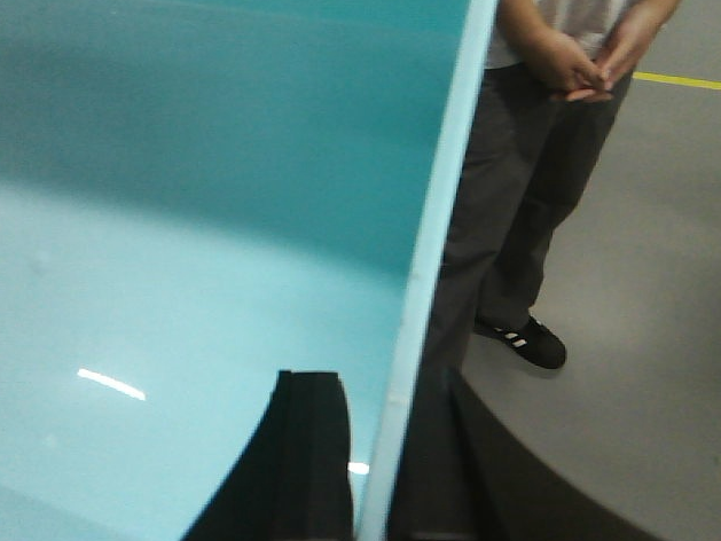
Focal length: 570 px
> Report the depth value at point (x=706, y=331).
Around 1.428 m.
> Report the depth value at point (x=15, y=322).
Around 0.218 m.
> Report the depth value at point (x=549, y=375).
Around 1.391 m.
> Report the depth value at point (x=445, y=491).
Around 0.083 m.
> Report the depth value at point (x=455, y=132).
Around 0.137 m.
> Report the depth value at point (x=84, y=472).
Around 0.222 m.
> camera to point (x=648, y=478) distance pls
Around 1.200 m.
